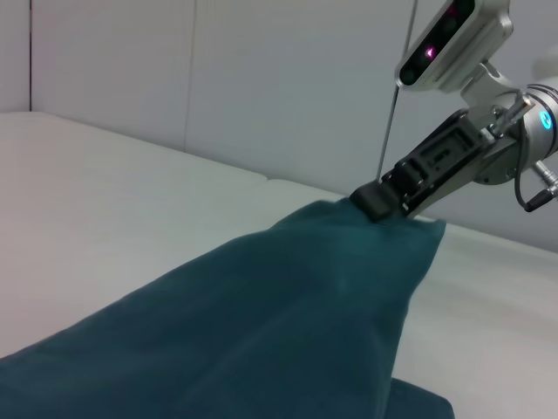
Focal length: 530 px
the spot at pixel x=229, y=130 depth beyond the spot at pixel x=419, y=133:
14.5 centimeters
nearest to cam (the spot at pixel x=265, y=82|the spot at pixel x=60, y=44):
the spot at pixel x=265, y=82
depth reading for the spot at pixel x=489, y=353:
47.3 centimeters
farther item, the spot at pixel x=520, y=334 vs the spot at pixel x=139, y=72:
the spot at pixel x=139, y=72
measured distance the spot at pixel x=265, y=82 to the spot at pixel x=139, y=72:
26.9 centimeters
real distance the spot at pixel x=520, y=334 to the spot at pixel x=419, y=133:
40.1 centimeters
distance between the spot at pixel x=489, y=353 and the spot at pixel x=229, y=130:
64.0 centimeters
